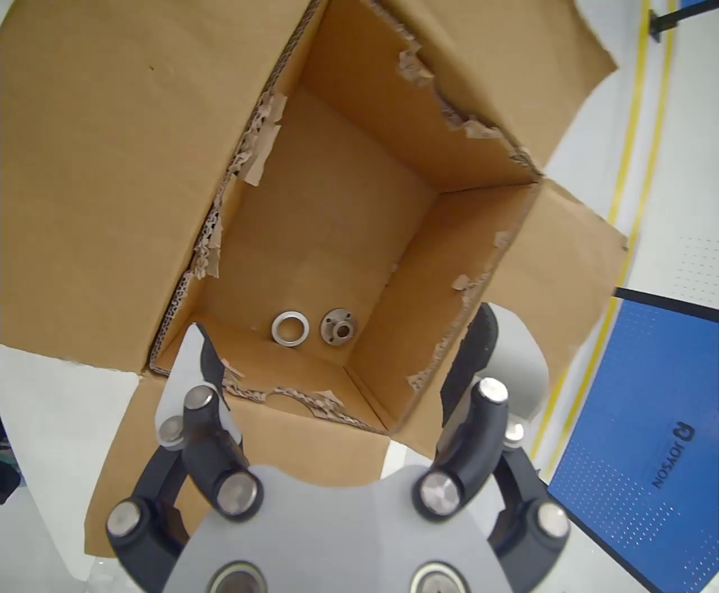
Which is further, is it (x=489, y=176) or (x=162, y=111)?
(x=489, y=176)

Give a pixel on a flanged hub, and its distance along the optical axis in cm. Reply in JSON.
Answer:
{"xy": [340, 327], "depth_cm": 38.2}

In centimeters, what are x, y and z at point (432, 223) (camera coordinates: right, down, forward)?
(10.9, -9.9, 35.8)

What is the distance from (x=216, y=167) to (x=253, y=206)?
15.8 centimetres

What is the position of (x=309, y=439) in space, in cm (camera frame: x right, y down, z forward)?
(-3.2, 11.0, 21.0)

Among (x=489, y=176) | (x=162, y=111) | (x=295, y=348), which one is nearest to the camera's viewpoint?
(x=162, y=111)

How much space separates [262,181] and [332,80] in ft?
0.43

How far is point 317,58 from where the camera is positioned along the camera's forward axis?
238 mm

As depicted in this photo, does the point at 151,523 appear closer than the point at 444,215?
Yes

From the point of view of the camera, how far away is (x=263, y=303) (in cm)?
34.9

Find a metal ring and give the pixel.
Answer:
[289,327]

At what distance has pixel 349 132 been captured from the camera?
325 millimetres

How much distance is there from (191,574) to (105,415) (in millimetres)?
414

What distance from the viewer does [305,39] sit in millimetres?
179

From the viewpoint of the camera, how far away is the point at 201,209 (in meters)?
0.17

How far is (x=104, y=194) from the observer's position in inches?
5.67

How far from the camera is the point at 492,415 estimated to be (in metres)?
0.07

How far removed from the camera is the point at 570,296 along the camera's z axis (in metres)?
0.25

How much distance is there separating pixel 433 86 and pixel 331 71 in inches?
4.21
